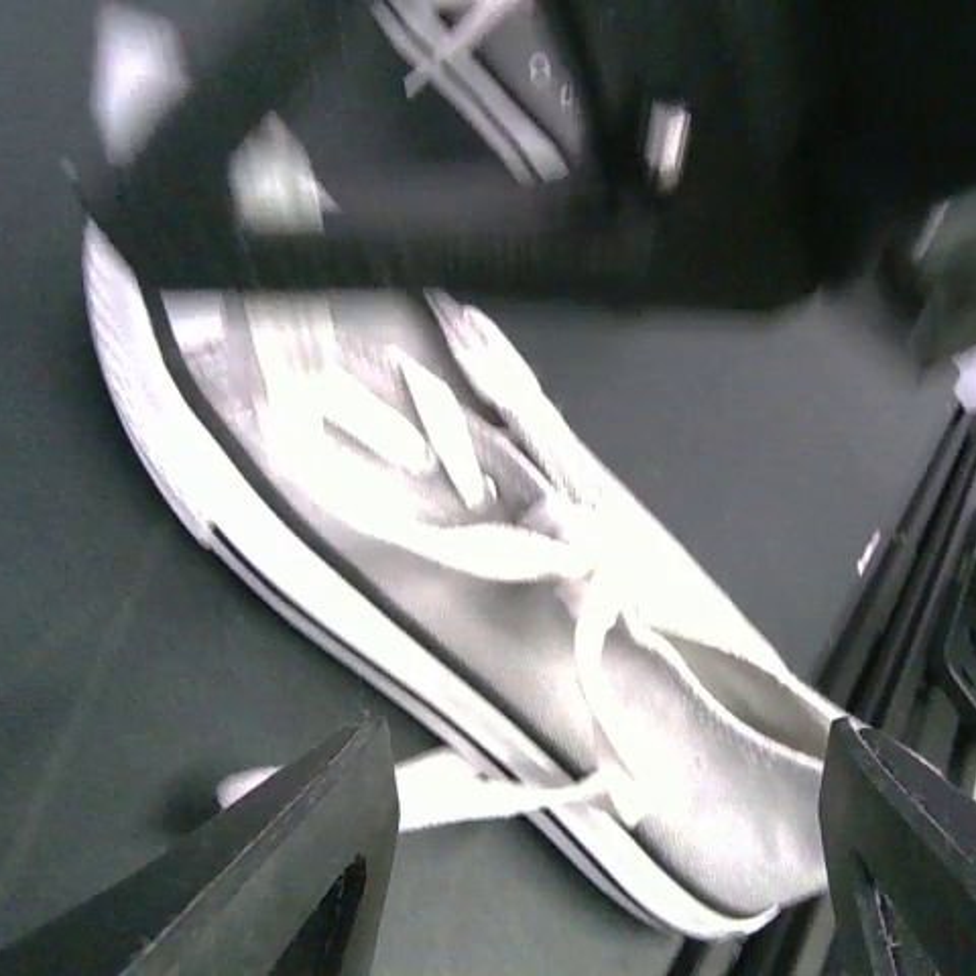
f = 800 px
the shoe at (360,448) fingertip range: 11 cm.
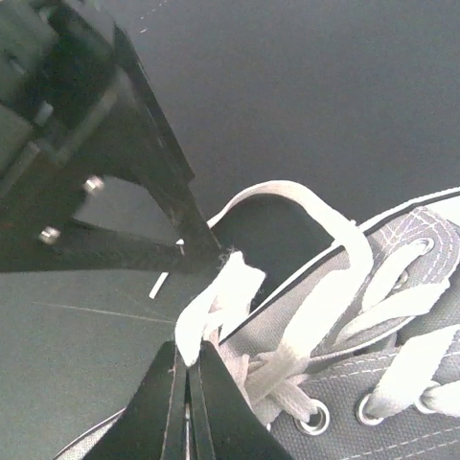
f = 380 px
the shoe fingertip range: 5 cm.
